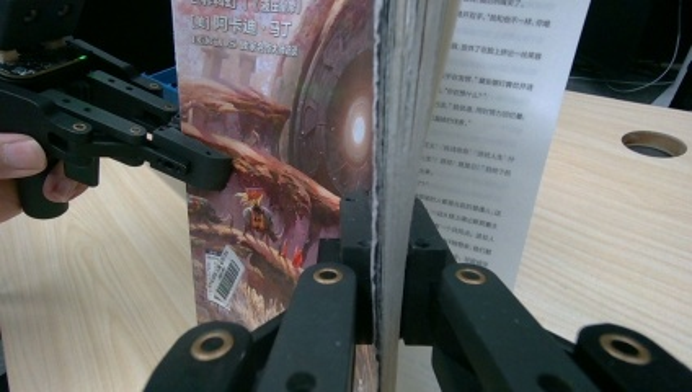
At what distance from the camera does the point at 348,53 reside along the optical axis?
134 millimetres

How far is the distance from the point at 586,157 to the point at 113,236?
46.8 centimetres

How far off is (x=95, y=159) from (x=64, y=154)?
14 millimetres

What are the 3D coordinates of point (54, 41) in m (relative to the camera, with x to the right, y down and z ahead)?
(-0.157, -0.083, 0.190)

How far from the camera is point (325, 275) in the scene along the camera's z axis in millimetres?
74

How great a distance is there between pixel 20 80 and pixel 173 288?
0.574 ft

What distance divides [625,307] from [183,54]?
0.979ft

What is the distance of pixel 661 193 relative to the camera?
11.61 inches

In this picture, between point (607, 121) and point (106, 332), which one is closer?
point (106, 332)

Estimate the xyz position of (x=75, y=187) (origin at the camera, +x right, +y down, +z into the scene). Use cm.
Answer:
(-15.5, -0.5, 20.2)

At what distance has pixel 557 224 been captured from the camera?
0.284 m

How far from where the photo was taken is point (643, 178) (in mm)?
311

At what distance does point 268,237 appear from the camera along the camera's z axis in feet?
0.606

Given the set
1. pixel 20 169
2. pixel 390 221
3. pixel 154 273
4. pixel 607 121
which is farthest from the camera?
pixel 607 121

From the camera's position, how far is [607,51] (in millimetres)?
1736

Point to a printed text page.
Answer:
(498, 123)

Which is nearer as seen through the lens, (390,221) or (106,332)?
(390,221)

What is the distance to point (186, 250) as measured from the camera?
0.314 metres
